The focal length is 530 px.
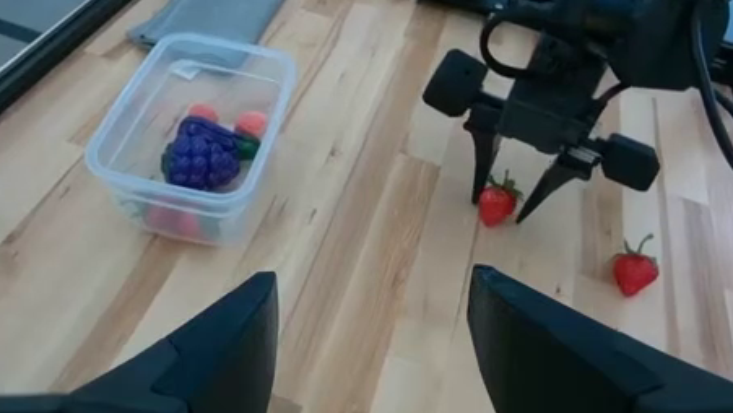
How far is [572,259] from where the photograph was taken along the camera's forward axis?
0.478 m

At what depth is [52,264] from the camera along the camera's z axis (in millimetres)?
383

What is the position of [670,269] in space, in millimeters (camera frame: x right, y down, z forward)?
(269, 56, 491)

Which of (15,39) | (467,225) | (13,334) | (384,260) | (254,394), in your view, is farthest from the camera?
(15,39)

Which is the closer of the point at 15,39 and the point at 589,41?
the point at 589,41

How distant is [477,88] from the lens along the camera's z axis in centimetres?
44.4

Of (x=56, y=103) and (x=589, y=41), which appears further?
(x=56, y=103)

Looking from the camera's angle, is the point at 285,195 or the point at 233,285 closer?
the point at 233,285

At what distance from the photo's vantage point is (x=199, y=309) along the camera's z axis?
0.385 m

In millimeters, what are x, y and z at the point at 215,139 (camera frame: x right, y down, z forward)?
(-129, -57, 437)

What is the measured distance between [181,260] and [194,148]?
3.54 inches

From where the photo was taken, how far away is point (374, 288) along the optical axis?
1.390 feet

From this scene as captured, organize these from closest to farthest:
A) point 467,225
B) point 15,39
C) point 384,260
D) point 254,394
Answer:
point 254,394 < point 384,260 < point 467,225 < point 15,39

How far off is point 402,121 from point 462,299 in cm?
20.7

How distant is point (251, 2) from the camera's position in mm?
613

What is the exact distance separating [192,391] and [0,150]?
0.490 metres

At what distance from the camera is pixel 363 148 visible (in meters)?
0.517

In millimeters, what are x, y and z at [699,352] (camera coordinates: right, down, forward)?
(265, 116, 443)

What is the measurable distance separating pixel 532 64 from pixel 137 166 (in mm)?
343

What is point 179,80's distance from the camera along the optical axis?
0.531m

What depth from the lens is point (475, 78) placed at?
1.460 feet

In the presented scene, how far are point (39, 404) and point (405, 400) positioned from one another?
0.364 m

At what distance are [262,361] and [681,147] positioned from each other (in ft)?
2.088
